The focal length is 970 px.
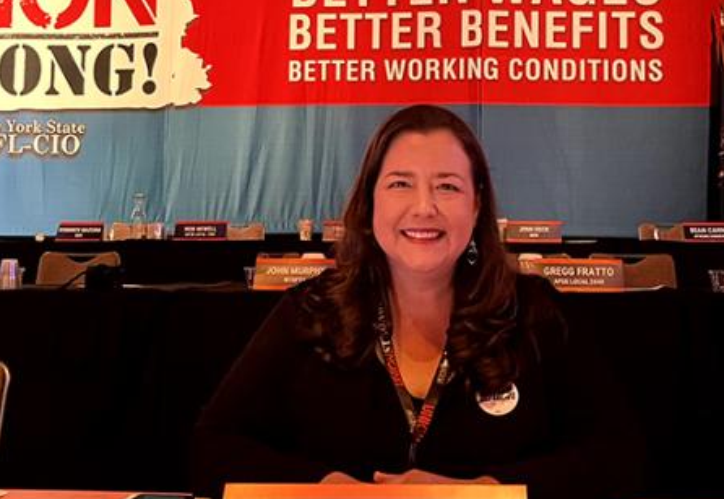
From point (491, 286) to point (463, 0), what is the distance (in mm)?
5205

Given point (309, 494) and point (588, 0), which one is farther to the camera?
point (588, 0)

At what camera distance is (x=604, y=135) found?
633cm

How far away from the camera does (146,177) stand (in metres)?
6.68

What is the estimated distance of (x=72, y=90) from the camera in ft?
22.1

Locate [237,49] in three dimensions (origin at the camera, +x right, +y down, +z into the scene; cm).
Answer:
(-85, -136, 660)

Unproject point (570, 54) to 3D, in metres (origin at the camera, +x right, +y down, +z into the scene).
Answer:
(1.39, -1.30, 6.40)

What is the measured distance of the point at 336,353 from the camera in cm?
144

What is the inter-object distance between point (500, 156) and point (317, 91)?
1.32 m

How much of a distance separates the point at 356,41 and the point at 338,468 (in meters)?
5.40

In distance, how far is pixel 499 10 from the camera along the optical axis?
252 inches

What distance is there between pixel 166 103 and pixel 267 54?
0.77 metres

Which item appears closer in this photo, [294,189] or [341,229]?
[341,229]

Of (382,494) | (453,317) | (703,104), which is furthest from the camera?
(703,104)

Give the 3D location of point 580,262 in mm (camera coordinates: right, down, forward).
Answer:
(618, 36, 2755)

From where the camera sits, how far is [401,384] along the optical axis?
1.43 m

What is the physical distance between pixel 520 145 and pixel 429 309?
4.97m

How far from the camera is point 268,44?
660 cm

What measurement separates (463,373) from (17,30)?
618 cm

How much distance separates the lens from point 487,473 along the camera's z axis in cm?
124

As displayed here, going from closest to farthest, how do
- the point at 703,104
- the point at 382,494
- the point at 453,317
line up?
the point at 382,494 → the point at 453,317 → the point at 703,104

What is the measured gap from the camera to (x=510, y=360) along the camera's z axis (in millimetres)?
1412

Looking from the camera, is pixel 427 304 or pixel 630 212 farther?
pixel 630 212
